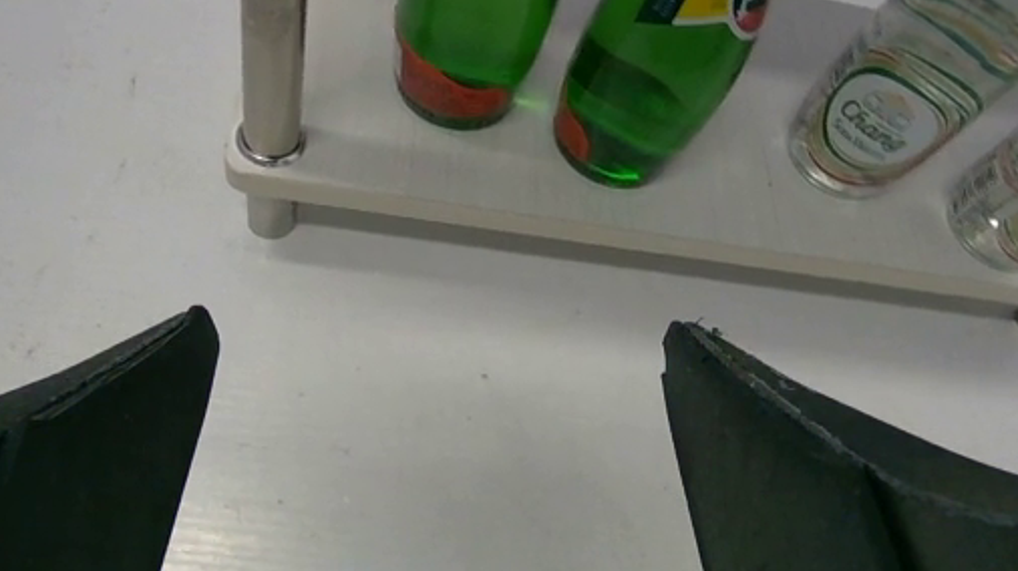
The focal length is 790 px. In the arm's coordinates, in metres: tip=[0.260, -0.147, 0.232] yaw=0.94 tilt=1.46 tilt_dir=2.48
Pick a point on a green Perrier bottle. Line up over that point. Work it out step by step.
Green Perrier bottle: pixel (664, 47)
Going straight down, the gripper lands at: (326, 556)
Error right in the image ≈ 0.097 m
Error up in the image ≈ 0.164 m
Image right, in the arm's axes = (cos(yaw), sin(yaw)) = (cos(0.94), sin(0.94)) = (0.590, 0.808)
Image up, in the arm's axes = (-sin(yaw), cos(yaw)) = (-0.808, 0.590)
Move = error right × image right + error up × image up = 0.097 × (0.590, 0.808) + 0.164 × (-0.808, 0.590) = (-0.075, 0.175) m
Goal = tip + move = (0.260, -0.147) + (-0.075, 0.175) = (0.185, 0.028) m
Length of the move = √((-0.075)² + 0.175²) = 0.190 m
Already lined up (within 0.02 m)? 0.190 ≥ 0.02, so no
